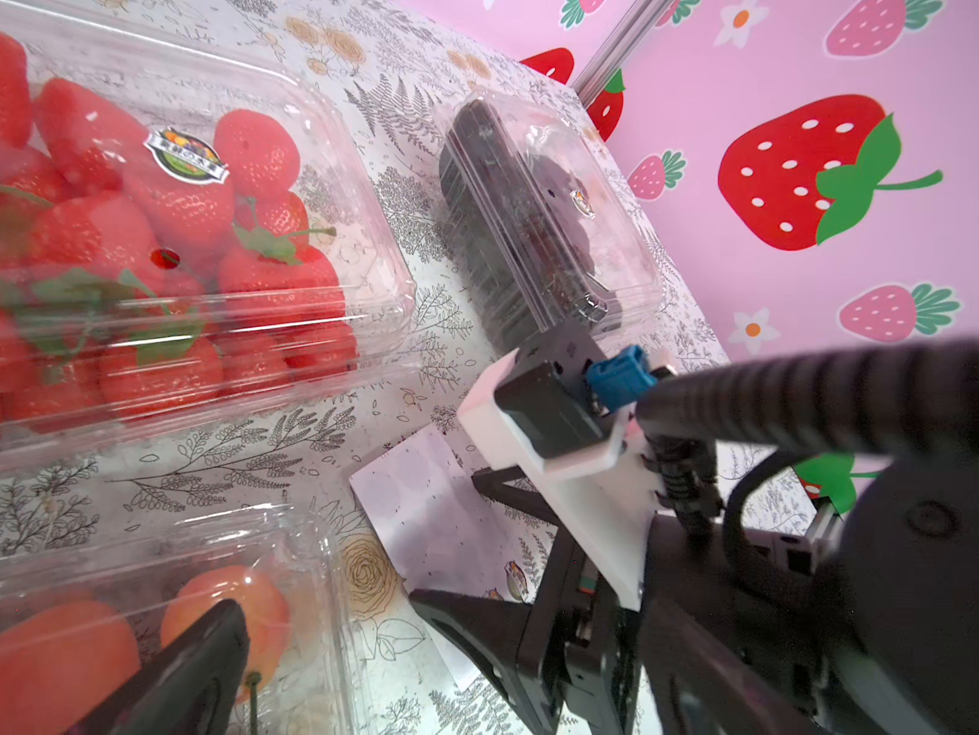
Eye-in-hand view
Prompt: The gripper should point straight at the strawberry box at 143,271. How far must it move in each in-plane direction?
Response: It needs 10.8 centimetres left and 5.5 centimetres up.

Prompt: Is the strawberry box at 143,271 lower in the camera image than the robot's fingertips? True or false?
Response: False.

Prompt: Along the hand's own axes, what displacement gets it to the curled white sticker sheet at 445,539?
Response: You'd move 0.2 centimetres left, 9.1 centimetres down and 10.6 centimetres forward.

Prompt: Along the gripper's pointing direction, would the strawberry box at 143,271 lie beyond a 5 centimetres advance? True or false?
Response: true

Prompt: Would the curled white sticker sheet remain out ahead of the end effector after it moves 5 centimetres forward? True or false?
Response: true

